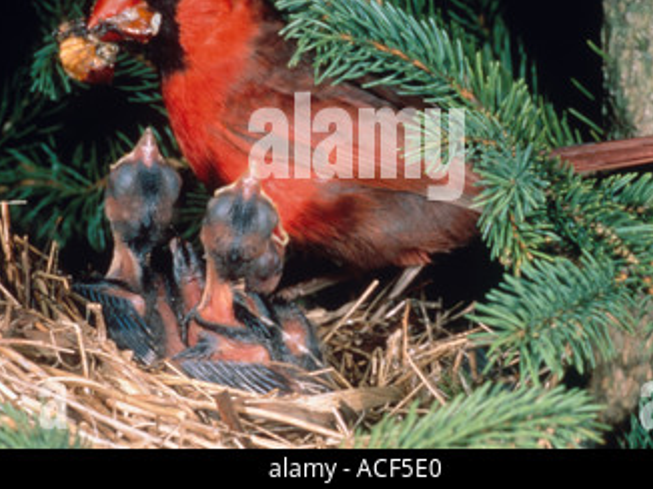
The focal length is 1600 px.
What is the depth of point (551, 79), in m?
0.506
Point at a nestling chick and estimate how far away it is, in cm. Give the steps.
Position in the image: (133, 251)
Edges: (137, 355), (147, 129)
Size in the image = √((147 - 137)² + (355 - 129)²) = 226 px
Real size ≈ 6.4 cm
Distance from the camera = focal length × real size / size in the image = 1600 × 6.4 / 226 = 45.3 cm
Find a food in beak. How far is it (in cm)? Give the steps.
Position in the image: (85, 55)
Edges: (61, 27), (111, 79)
Size in the image = √((111 - 61)² + (79 - 27)²) = 72 px
Real size ≈ 2.1 cm
Distance from the camera = focal length × real size / size in the image = 1600 × 2.1 / 72 = 46.7 cm
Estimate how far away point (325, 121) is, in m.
0.469
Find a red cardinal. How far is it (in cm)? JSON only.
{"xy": [257, 77], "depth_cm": 48.2}
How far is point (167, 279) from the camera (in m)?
0.467
